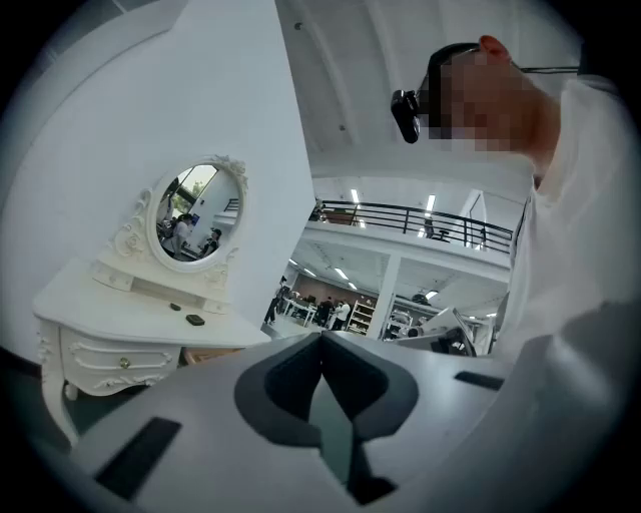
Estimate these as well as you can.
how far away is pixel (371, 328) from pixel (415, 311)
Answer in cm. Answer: 100.5 centimetres.
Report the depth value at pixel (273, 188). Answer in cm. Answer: 110.1 centimetres.
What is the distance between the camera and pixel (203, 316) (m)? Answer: 0.640 metres.
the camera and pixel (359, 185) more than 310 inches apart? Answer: Nope.
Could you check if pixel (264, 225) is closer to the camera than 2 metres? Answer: Yep.
